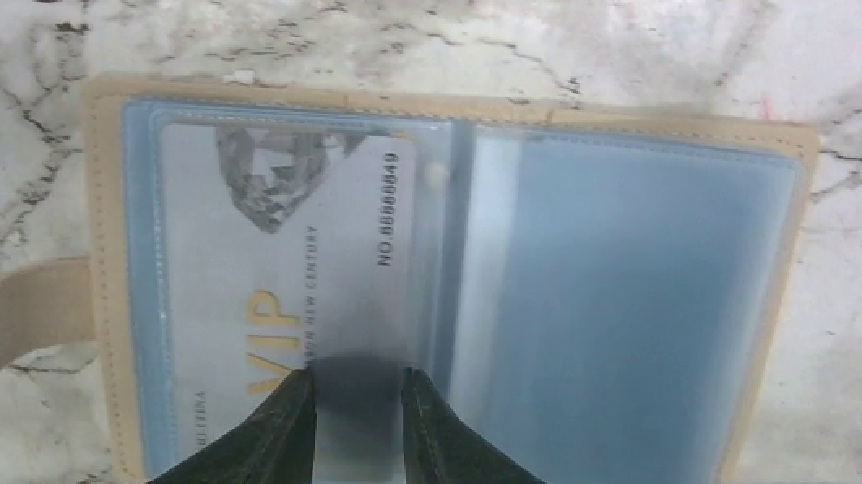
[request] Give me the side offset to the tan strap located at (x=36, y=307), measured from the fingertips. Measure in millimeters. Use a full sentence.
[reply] Compared with the fingertips, the tan strap located at (x=36, y=307) sits off to the side by 75 millimeters left.
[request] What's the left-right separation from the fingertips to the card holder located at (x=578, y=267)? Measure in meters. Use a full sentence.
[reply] Relative to the jaws, the side-to-side position of the card holder located at (x=578, y=267) is 0.047 meters right.
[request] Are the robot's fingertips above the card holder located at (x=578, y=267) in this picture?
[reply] No.
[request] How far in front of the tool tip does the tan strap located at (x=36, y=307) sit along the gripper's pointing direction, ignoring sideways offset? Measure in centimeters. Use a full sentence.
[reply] The remaining forward travel before the fingers are even with the tan strap located at (x=36, y=307) is 1.4 centimeters.
